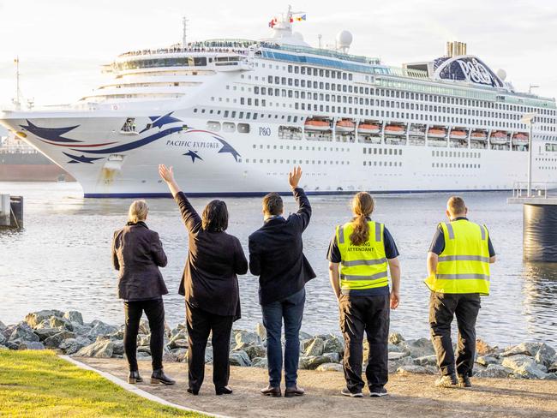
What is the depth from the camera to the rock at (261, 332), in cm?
1407.8
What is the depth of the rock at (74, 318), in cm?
1448.4
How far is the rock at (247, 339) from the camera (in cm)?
1280.5
